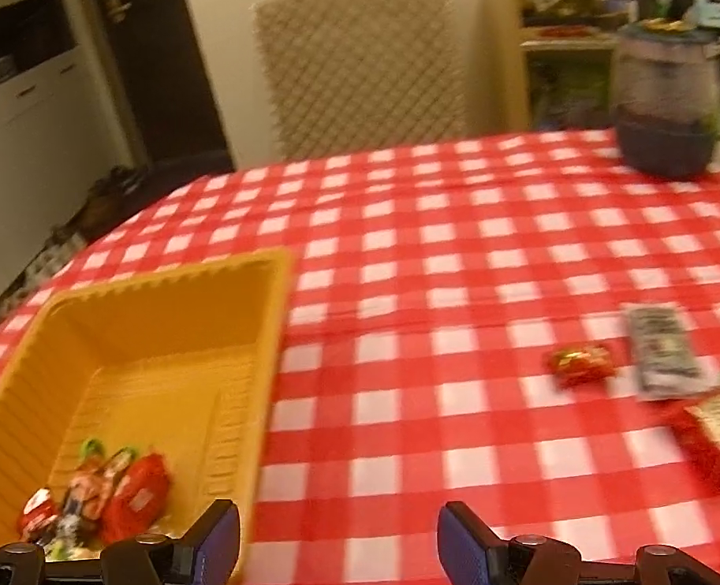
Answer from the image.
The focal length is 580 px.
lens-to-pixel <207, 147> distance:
131.1 inches
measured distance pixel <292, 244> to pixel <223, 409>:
8.9 inches
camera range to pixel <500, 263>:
19.4 inches
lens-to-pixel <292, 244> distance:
22.9 inches
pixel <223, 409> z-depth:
15.7 inches
